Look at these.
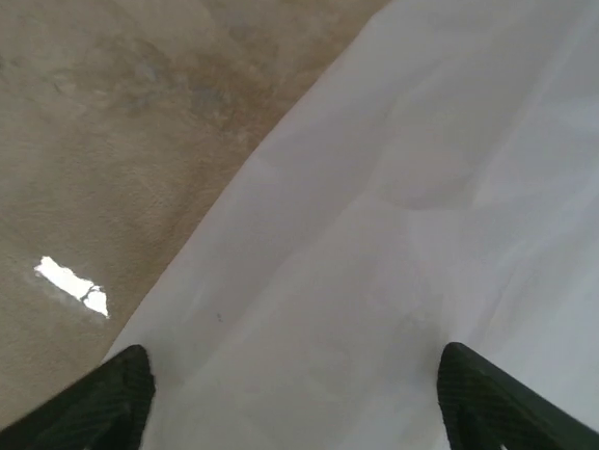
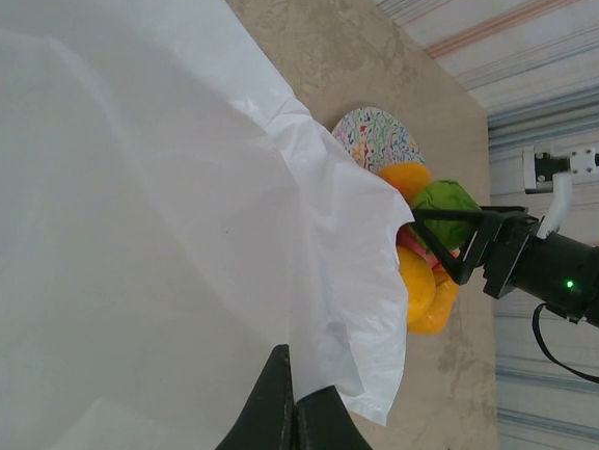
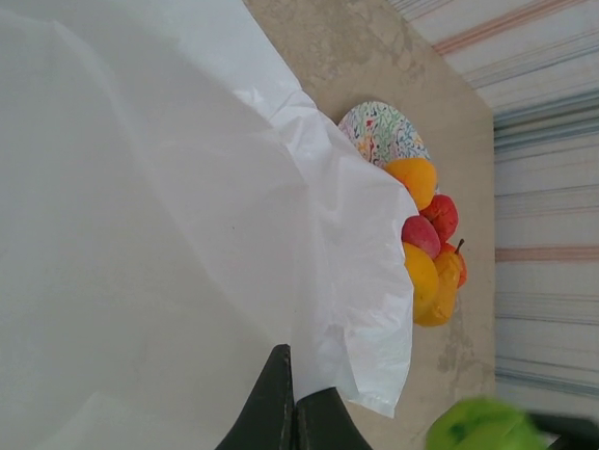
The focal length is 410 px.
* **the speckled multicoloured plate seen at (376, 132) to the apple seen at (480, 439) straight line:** 0.334 metres
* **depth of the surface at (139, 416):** 0.253 metres
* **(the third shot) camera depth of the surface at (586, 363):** 0.671 metres
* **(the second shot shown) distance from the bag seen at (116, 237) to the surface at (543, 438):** 0.775 metres
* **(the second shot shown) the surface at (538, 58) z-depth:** 0.627 metres
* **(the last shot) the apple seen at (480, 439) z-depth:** 0.234 metres
